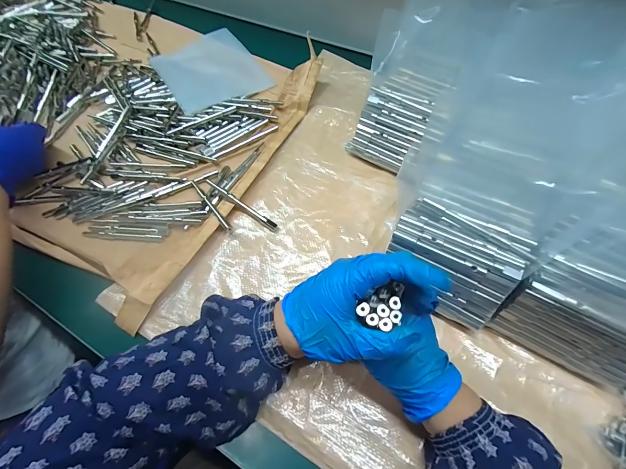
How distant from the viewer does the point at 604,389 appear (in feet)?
0.94

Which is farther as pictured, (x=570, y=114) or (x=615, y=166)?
(x=570, y=114)

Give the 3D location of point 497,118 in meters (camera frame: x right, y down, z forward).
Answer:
(0.214, -0.135, 0.345)

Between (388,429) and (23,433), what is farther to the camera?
(388,429)

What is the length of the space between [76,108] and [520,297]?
0.72 meters

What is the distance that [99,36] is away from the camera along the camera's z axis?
2.055ft

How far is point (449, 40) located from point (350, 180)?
0.655 ft

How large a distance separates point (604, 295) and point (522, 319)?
0.207ft

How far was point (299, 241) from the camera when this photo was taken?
37.7 cm

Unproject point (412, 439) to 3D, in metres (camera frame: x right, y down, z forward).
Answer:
(0.092, 0.189, 0.275)

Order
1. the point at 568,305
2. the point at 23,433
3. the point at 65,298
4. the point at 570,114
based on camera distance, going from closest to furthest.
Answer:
the point at 23,433, the point at 568,305, the point at 570,114, the point at 65,298

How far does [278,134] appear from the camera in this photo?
0.46 metres

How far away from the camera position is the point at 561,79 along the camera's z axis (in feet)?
1.08

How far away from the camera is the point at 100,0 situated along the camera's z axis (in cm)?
72.3

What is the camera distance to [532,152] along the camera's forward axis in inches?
12.72

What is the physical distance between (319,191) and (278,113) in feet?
0.56

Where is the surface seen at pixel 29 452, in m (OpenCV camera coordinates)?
(-0.190, 0.146, 0.200)

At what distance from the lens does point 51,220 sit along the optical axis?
0.42m

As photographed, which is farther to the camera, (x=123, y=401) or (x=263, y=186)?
(x=263, y=186)

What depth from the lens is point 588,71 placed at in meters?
0.32

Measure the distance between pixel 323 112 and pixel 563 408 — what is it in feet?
1.55

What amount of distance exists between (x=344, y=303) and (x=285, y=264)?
157mm

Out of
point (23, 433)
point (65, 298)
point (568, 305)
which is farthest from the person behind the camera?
point (65, 298)
